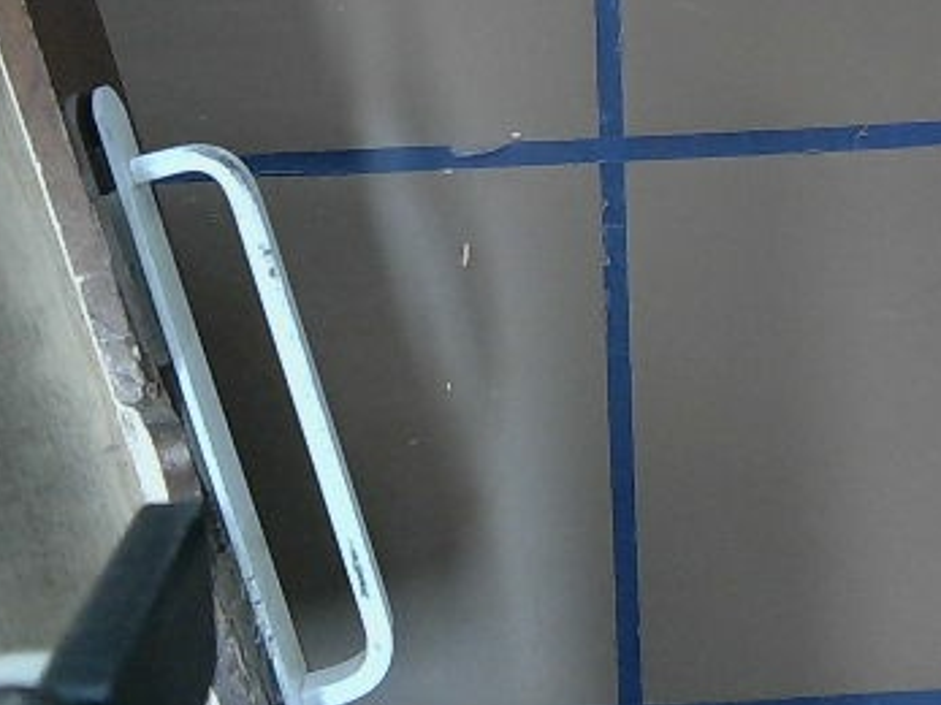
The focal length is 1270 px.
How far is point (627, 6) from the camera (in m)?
0.489
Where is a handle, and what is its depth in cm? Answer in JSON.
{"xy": [310, 695], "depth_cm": 35.4}
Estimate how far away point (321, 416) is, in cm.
34.9
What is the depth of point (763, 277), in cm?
50.2
